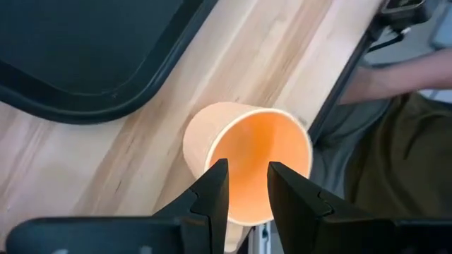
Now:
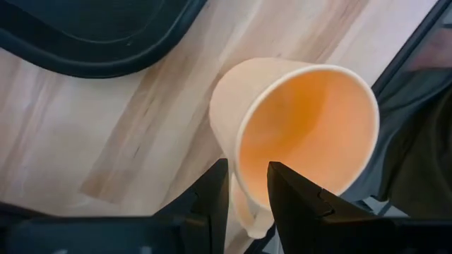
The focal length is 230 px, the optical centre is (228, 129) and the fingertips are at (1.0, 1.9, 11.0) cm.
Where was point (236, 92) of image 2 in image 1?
[204, 131]
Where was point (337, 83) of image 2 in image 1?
[280, 124]
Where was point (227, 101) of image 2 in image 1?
[197, 138]
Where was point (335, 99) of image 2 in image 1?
[281, 136]
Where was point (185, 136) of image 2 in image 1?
[162, 169]
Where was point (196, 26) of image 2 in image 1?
[170, 79]
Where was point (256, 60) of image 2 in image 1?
[219, 104]
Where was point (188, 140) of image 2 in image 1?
[165, 172]
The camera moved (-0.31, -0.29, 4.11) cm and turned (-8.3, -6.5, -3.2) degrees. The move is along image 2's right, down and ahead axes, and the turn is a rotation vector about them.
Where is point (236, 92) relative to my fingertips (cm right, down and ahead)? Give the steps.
In image 1: (204, 131)
Lens distortion: small
With the camera's turn undone = (204, 131) rotated by (8.3, 6.5, 3.2) degrees = (231, 97)
Shift in x = 231 - 236 = -5 px, too small to triangulate
Depth ≈ 14.1 cm
Right of the camera = (x - centre x) · depth / focal length = (236 - 228) · 14.1 / 230 = 0.5 cm
Down from the camera = (y - centre y) · depth / focal length = (92 - 129) · 14.1 / 230 = -2.3 cm
From the fingertips = (right, down, depth) - fingertips = (0.5, -2.3, 14.1) - (1.0, 1.9, 11.0) = (-0.5, -4.2, 3.1) cm
Between the fingers? no
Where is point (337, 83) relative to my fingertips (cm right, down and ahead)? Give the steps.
In image 1: (280, 124)
Lens distortion: small
With the camera's turn undone = (280, 124) rotated by (8.3, 6.5, 3.2) degrees = (310, 93)
Shift in x = 310 - 337 = -27 px
Pixels from centre = 310 - 228 = 82 px
Depth = (focal length · move right - pixels from centre · move ahead) / shift = (230 · (-0.31) - 82 · 4.11) / (-27) = (-71.3 - 337.02) / (-27) = -408.32 / (-27) = 15.1 cm
Right of the camera = (x - centre x) · depth / focal length = (337 - 228) · 15.1 / 230 = 7.2 cm
Down from the camera = (y - centre y) · depth / focal length = (83 - 129) · 15.1 / 230 = -3.0 cm
From the fingertips = (right, down, depth) - fingertips = (7.2, -3.0, 15.1) - (1.0, 1.9, 11.0) = (6.2, -4.9, 4.1) cm
Between the fingers? no
